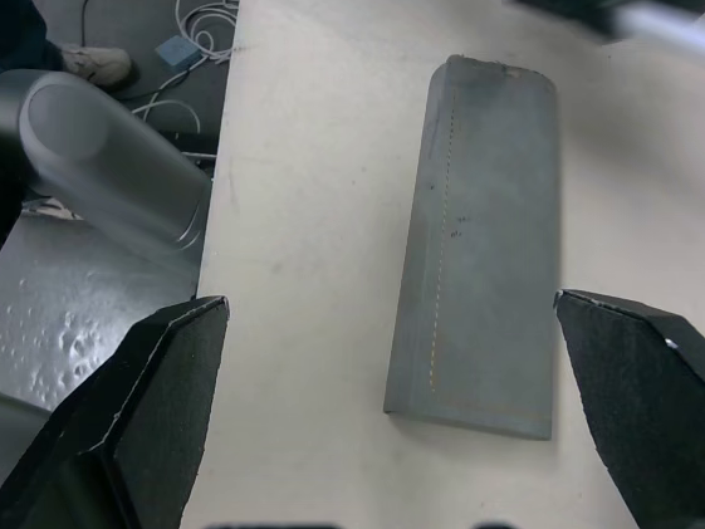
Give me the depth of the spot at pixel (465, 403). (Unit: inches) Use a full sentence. The distance between the lens and the spot at pixel (465, 403) is 6.9 in.
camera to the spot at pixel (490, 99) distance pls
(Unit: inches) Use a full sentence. The camera sees the spot at pixel (490, 99) at a depth of 8.6 in.
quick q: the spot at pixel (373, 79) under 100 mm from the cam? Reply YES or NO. NO
